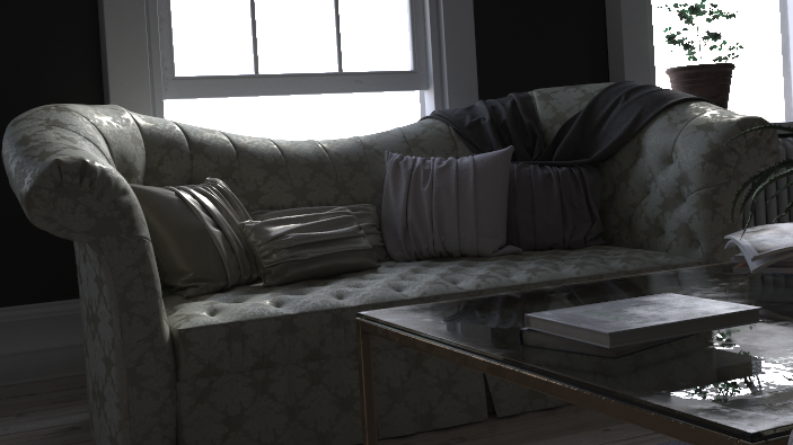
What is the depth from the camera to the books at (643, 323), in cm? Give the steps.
Edge pixels: (526, 326), (759, 308)
True span across the line of sight ~ 38.2 cm
Span in the image = sqrt((759 - 526)**2 + (326 - 308)**2) = 234 px
Focal length ~ 1000 px
Depth = focal length * true span / span in the image = 1000 * 38.2 / 234 = 163.2 cm
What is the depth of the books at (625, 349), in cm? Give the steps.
Edge pixels: (519, 333), (705, 339)
True span across the line of sight ~ 31.6 cm
Span in the image = sqrt((705 - 519)**2 + (339 - 333)**2) = 186 px
Depth = focal length * true span / span in the image = 1000 * 31.6 / 186 = 169.9 cm
